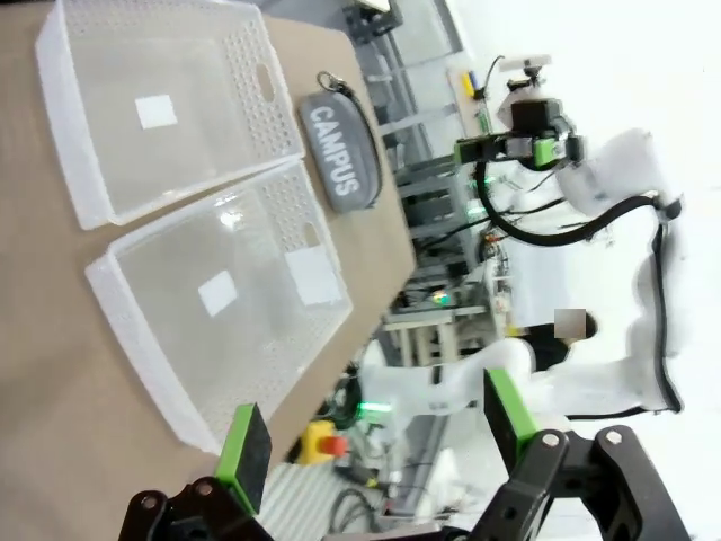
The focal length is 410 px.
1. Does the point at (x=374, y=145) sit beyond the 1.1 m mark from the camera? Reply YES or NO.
NO
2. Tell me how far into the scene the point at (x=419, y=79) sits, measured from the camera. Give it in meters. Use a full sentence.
The point at (x=419, y=79) sits 3.441 m from the camera.
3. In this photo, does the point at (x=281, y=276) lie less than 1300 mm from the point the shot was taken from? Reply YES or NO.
YES
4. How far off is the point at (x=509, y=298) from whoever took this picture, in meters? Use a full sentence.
Measured from the camera, the point at (x=509, y=298) is 2.451 m away.
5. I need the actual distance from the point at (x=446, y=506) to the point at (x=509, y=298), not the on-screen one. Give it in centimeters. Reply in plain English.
Straight-line distance, the point at (x=446, y=506) to the point at (x=509, y=298): 161.3 cm.
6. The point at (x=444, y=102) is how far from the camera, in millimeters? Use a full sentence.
The distance between the lens and the point at (x=444, y=102) is 3482 mm.
